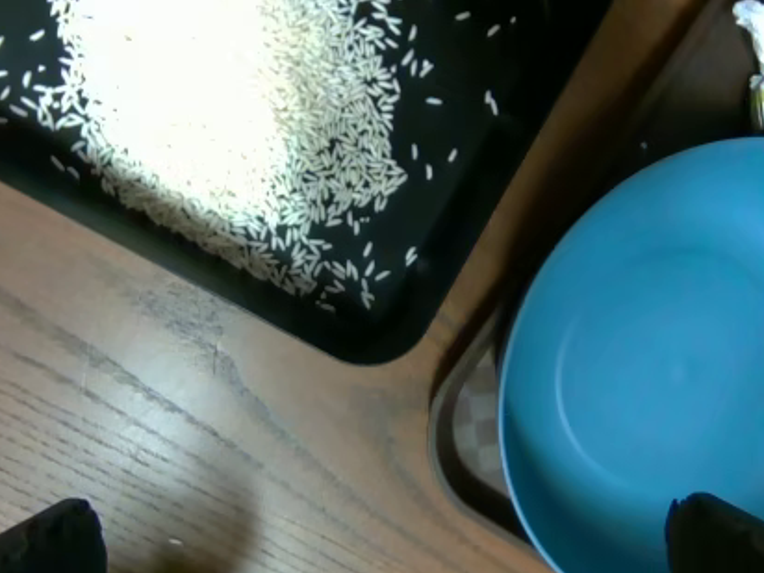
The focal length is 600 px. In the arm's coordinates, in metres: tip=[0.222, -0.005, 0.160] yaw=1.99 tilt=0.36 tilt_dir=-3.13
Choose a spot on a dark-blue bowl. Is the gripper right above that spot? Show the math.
Dark-blue bowl: at (737, 355)
Where the gripper would land: (322, 353)
Offset right in the image ≈ 0.196 m
Offset up in the image ≈ -0.006 m
Image right, in the arm's axes = (cos(yaw), sin(yaw)) = (cos(1.99), sin(1.99)) = (-0.407, 0.913)
Image up, in the arm's axes = (-sin(yaw), cos(yaw)) = (-0.913, -0.407)
Move = offset right × image right + offset up × image up = 0.196 × (-0.407, 0.913) + (-0.006) × (-0.913, -0.407) = (-0.074, 0.181) m
Target = tip + move = (0.222, -0.005) + (-0.074, 0.181) = (0.148, 0.176) m
Distance to move = √((-0.074)² + 0.181²) = 0.196 m
Lined up (within 0.02 m)? 0.196 ≥ 0.02, so no
